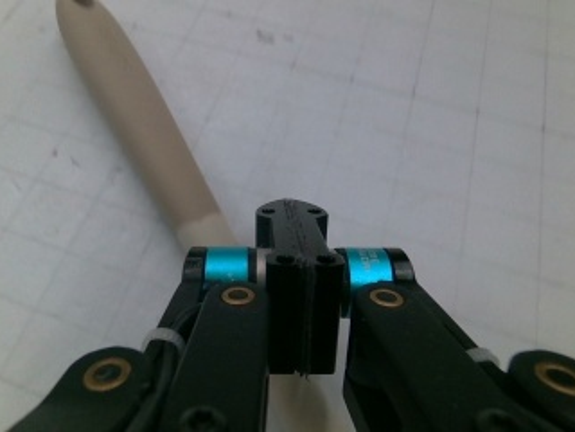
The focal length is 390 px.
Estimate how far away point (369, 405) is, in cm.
6.5
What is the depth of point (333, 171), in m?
0.14
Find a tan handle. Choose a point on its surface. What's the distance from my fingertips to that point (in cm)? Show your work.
Where the fingertips would meet: pixel (283, 241), depth ≈ 11.4 cm
Tan handle: pixel (103, 51), depth ≈ 14.8 cm
Forward = object depth - fingertip depth = 14.8 - 11.4 = 3.4 cm
Right of the fingertips ≈ -6.5 cm
Down from the fingertips ≈ -7.0 cm
Distance = √(forward² + right² + down²) = √(3.4² + (-6.5)² + (-7.0)²) = 10.1 cm
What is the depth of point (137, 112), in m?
0.14
